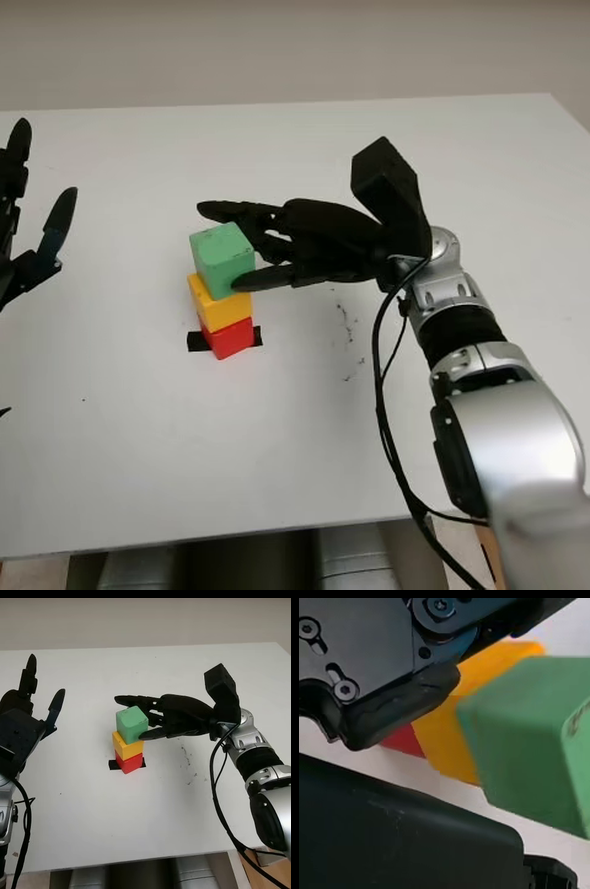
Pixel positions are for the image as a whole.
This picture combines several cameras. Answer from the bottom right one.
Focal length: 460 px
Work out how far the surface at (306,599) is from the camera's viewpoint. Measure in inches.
3.1in

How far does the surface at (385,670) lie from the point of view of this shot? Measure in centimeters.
8.2cm

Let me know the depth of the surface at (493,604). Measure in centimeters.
9.1cm

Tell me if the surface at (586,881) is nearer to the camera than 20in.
Yes

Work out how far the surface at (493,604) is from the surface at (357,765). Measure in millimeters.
178mm

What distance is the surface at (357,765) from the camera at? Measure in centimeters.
25.5cm

